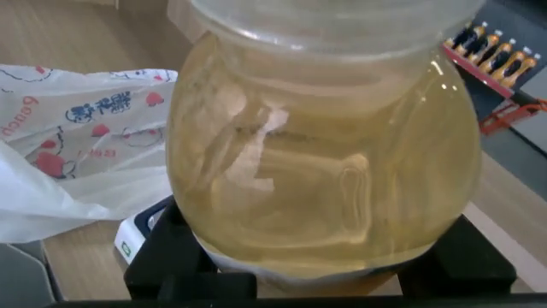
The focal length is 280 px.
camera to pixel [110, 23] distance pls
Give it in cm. 71.4 cm
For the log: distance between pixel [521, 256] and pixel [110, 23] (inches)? 36.1 in
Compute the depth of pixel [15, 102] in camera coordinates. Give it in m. 0.385 m
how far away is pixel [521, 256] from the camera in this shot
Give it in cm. 30.3 cm
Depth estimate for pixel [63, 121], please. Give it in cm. 43.3 cm
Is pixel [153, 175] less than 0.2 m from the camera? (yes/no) no
